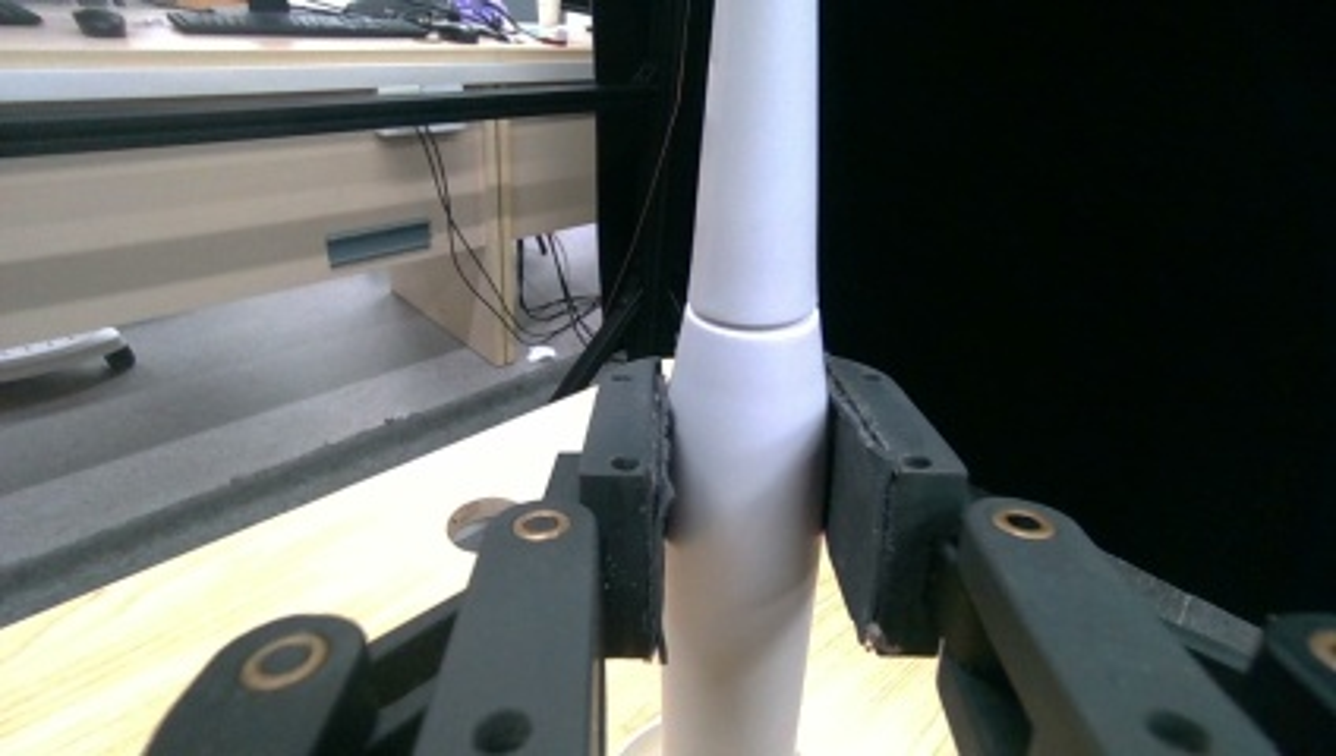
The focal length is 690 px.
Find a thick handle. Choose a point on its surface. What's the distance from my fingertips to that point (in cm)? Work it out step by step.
Where the fingertips would meet: pixel (726, 423), depth ≈ 11.4 cm
Thick handle: pixel (754, 521), depth ≈ 9.4 cm
Ahead = object depth - fingertip depth = 9.4 - 11.4 = -2.0 cm
Right of the fingertips ≈ 0.2 cm
Down from the fingertips ≈ 1.2 cm
Straight-line distance = sqrt(ahead^2 + right^2 + down^2) = sqrt((-2.0)^2 + 0.2^2 + 1.2^2) = 2.3 cm
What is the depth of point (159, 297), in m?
1.15
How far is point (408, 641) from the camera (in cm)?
6.6
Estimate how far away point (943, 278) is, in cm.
81.6
